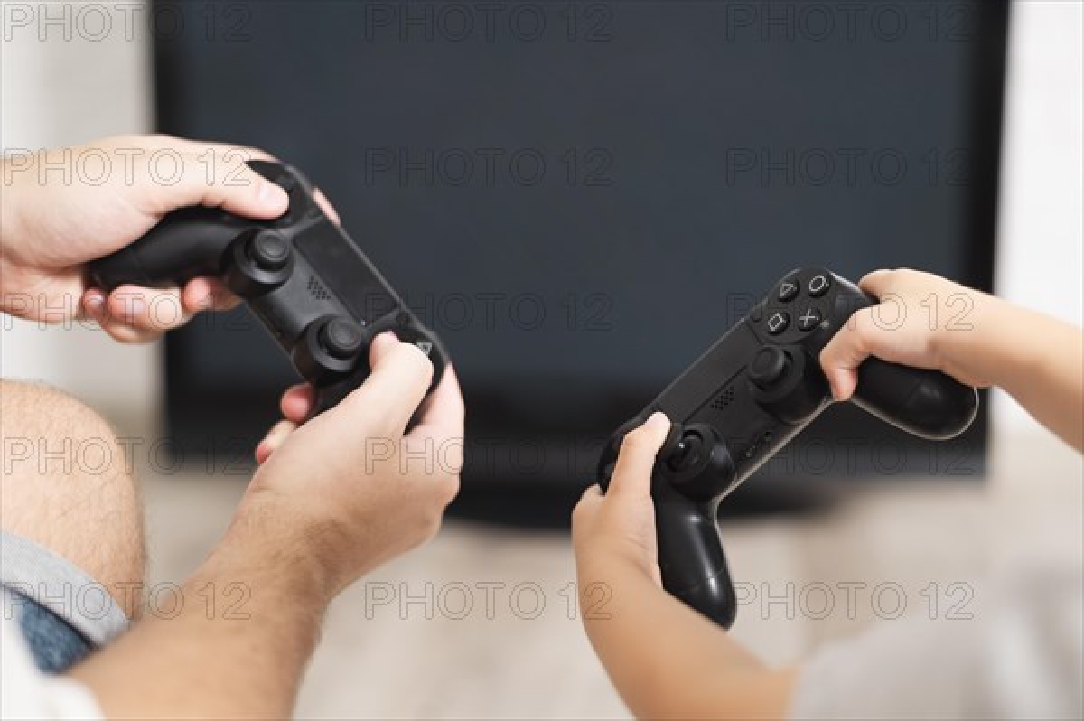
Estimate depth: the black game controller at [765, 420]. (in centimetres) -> 99.3 centimetres.
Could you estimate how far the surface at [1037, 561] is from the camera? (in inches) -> 30.4 inches.
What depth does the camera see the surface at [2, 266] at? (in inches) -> 42.2 inches.
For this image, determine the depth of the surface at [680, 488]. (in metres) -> 0.976 metres.
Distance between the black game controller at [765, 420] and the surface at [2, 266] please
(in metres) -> 0.389 metres.
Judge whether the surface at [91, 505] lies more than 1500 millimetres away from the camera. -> No.
